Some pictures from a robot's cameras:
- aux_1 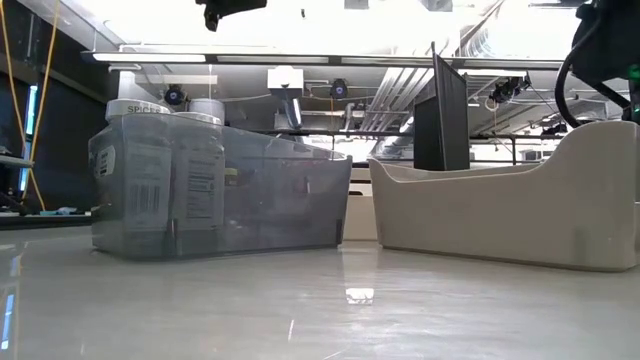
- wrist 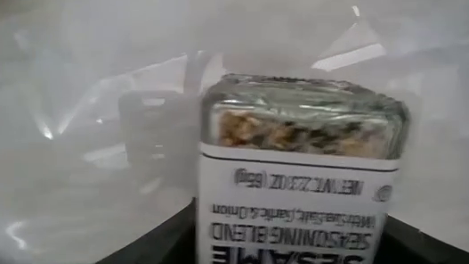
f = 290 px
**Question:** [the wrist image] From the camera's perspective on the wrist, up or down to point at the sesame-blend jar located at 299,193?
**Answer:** up

